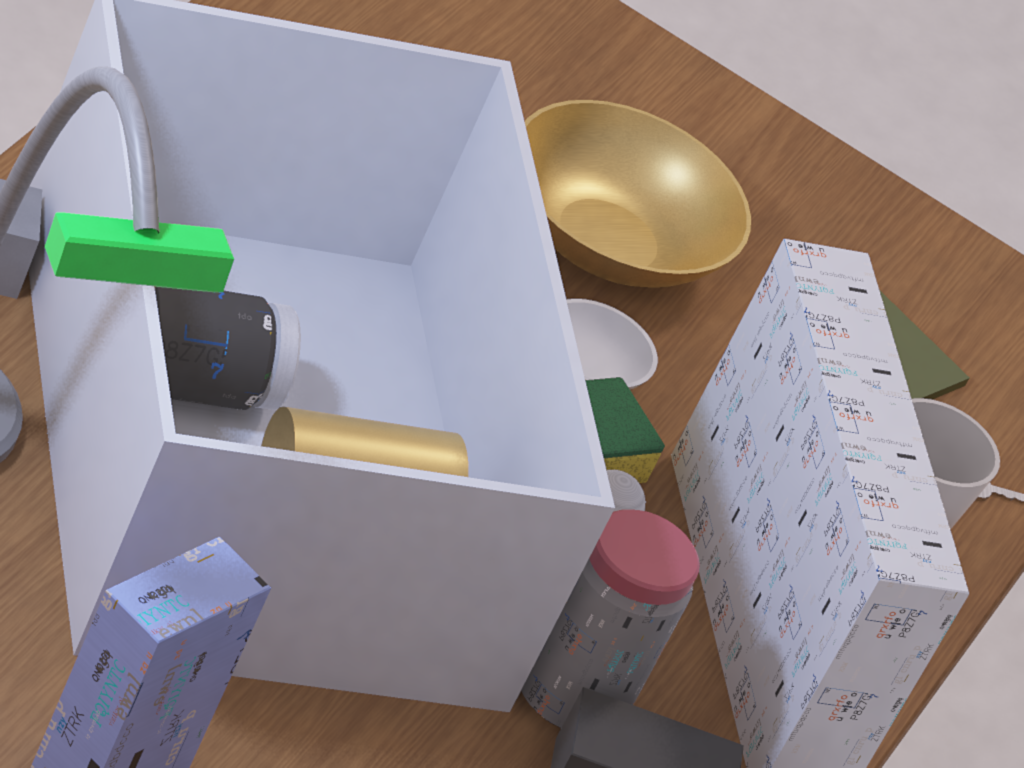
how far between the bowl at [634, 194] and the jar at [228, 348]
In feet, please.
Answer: About 1.4 ft
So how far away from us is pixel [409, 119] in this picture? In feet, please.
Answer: About 9.4 ft
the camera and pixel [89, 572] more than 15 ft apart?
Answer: No
